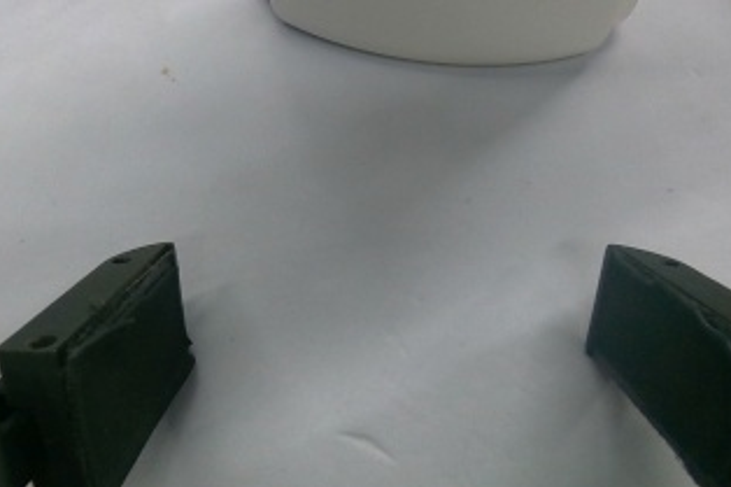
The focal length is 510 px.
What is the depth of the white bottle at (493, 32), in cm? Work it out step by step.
Physical span: about 7.9 cm
Edge pixels: (313, 32), (608, 32)
Span in pixels = 608 - 313 = 295 px
Depth = focal length * physical span / span in pixels = 510 * 7.9 / 295 = 13.7 cm
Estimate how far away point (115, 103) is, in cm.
12.7
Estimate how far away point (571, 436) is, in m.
0.10
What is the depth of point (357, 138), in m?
0.12
